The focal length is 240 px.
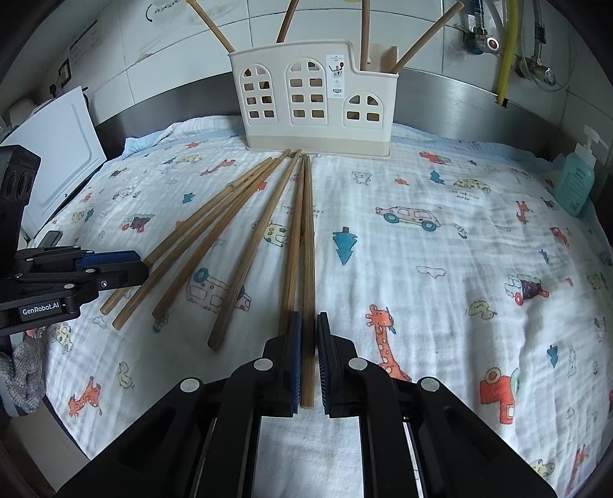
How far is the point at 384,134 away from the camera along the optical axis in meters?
0.23

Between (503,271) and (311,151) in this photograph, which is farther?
(311,151)

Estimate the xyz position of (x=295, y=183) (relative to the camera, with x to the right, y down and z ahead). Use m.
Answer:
(-0.010, -0.076, 0.222)

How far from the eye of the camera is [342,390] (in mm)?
71

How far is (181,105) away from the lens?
1.156ft

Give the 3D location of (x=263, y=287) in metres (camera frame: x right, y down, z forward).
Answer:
(-0.027, 0.017, 0.146)

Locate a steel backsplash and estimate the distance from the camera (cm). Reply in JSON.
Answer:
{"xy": [459, 100], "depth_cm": 26.5}

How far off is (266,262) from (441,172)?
22.7cm

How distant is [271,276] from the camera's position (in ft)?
0.50

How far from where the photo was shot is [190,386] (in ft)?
0.21

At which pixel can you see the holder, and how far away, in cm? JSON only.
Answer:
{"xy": [314, 100], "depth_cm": 21.5}

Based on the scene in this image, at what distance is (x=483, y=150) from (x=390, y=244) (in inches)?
13.24

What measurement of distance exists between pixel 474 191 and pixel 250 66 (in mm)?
288

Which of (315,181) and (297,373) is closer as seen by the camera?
(297,373)

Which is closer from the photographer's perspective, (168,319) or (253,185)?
(168,319)

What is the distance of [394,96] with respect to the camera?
7.69 inches

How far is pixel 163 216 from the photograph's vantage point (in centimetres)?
21.0

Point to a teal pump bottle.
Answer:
(578,179)

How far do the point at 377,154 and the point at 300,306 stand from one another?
21.2 cm

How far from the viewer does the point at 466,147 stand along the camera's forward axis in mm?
298
